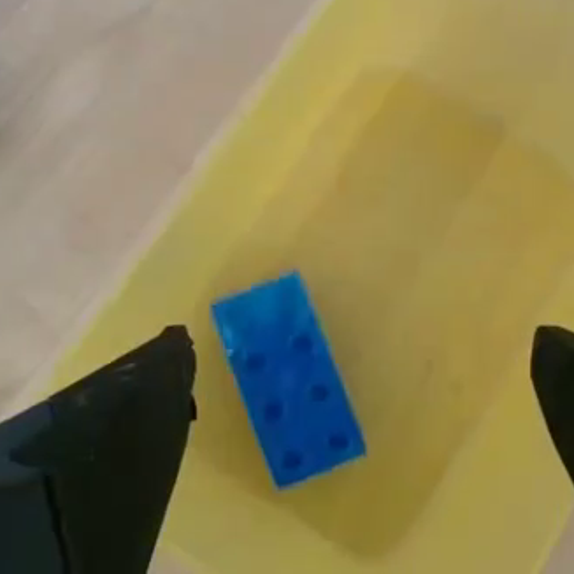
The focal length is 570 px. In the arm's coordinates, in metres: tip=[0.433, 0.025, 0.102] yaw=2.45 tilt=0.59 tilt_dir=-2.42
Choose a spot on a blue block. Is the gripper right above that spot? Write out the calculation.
Blue block: at (274, 339)
Spot straight below the gripper: (318, 377)
Gap right in the image ≈ -0.014 m
Gap up in the image ≈ 0.013 m
Image right, in the arm's axes = (cos(yaw), sin(yaw)) = (cos(2.45), sin(2.45)) = (-0.770, 0.638)
Image up, in the arm's axes = (-sin(yaw), cos(yaw)) = (-0.638, -0.770)
Move = gap right × image right + gap up × image up = -0.014 × (-0.770, 0.638) + 0.013 × (-0.638, -0.770) = (0.002, -0.019) m
New position = tip + move = (0.433, 0.025) + (0.002, -0.019) = (0.435, 0.006) m
Distance to move = √(0.002² + (-0.019)²) = 0.019 m
Lined up (within 0.02 m)? 0.019 < 0.02, so yes
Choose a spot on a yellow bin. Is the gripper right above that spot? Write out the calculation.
Yellow bin: at (476, 162)
Spot straight below the gripper: (318, 377)
Gap right in the image ≈ 0.065 m
Gap up in the image ≈ 0.085 m
Image right, in the arm's axes = (cos(yaw), sin(yaw)) = (cos(2.45), sin(2.45)) = (-0.770, 0.638)
Image up, in the arm's axes = (-sin(yaw), cos(yaw)) = (-0.638, -0.770)
Move = gap right × image right + gap up × image up = 0.065 × (-0.770, 0.638) + 0.085 × (-0.638, -0.770) = (-0.104, -0.024) m
New position = tip + move = (0.433, 0.025) + (-0.104, -0.024) = (0.329, 0.001) m
Distance to move = √((-0.104)² + (-0.024)²) = 0.107 m
Lined up (within 0.02 m)? 0.107 ≥ 0.02, so no
